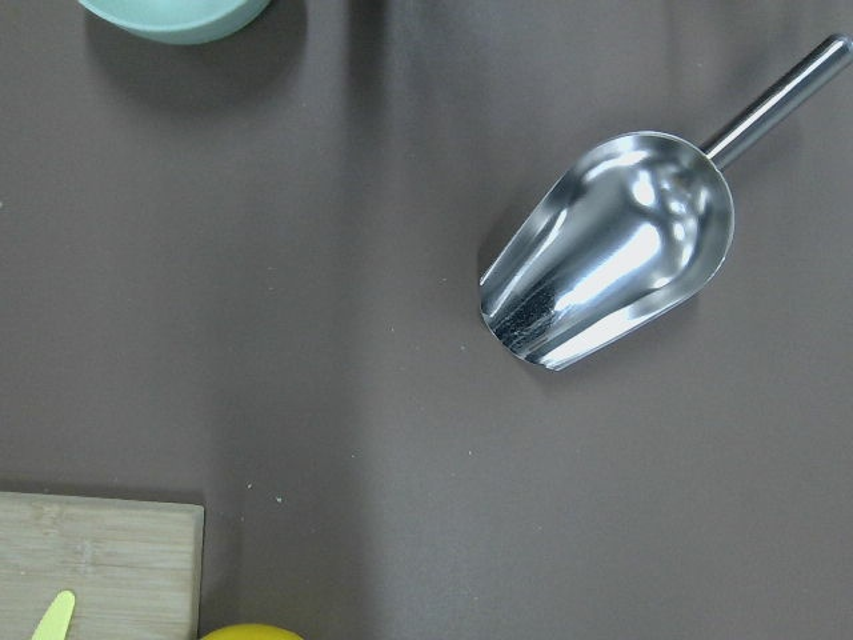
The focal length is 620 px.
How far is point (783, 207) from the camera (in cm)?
37.5
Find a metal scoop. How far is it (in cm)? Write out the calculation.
Location: (629, 234)
Opposite edges: (641, 132), (718, 267)
Size in the image = sqrt((718 - 641)**2 + (267 - 132)**2) = 155 px
Real size ~ 8.5 cm
Distance = focal length * real size / size in the image = 620 * 8.5 / 155 = 34.0 cm
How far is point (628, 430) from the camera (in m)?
0.372
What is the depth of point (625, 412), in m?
0.372
